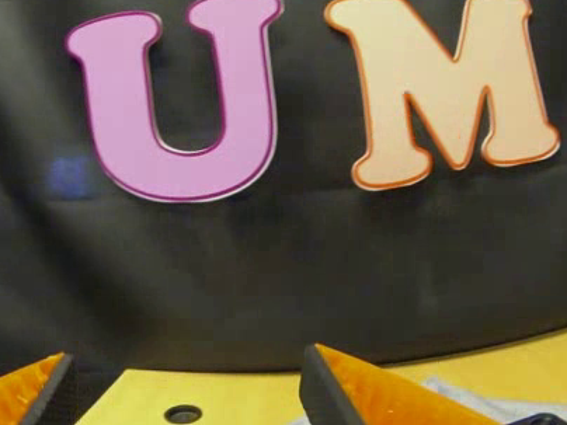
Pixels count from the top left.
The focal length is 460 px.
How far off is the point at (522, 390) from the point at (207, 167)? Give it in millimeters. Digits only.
575
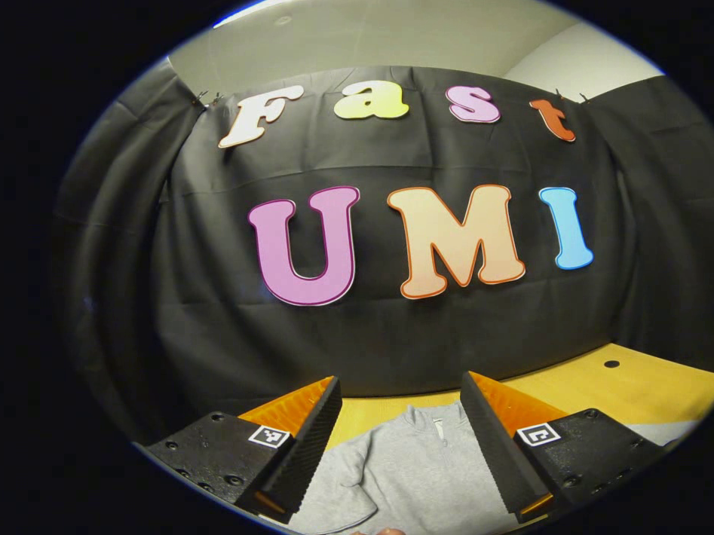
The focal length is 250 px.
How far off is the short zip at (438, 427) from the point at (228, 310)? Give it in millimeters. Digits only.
636
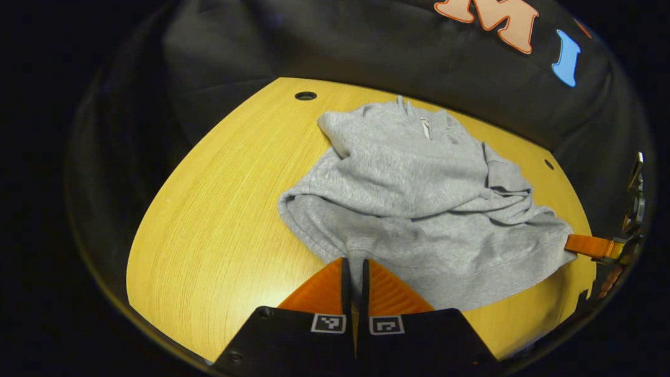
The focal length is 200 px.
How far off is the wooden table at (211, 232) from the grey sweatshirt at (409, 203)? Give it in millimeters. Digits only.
239
